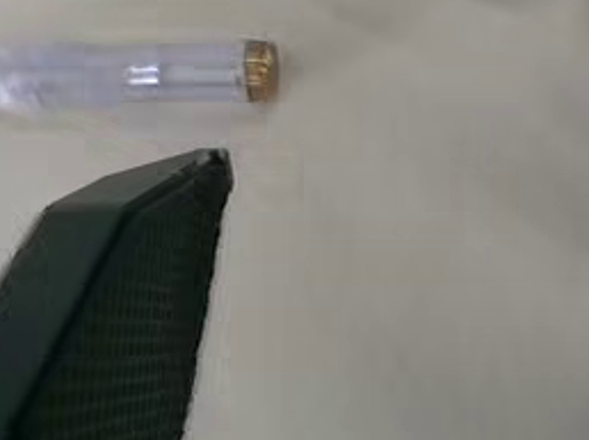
the spot at pixel (78, 283) distance from viewpoint: 7 cm.
the spot at pixel (416, 106) distance from viewpoint: 19 cm.
the spot at pixel (507, 290) distance from viewpoint: 18 cm.
the spot at pixel (521, 33) distance from viewpoint: 19 cm.
the spot at pixel (482, 247) distance from viewpoint: 18 cm.
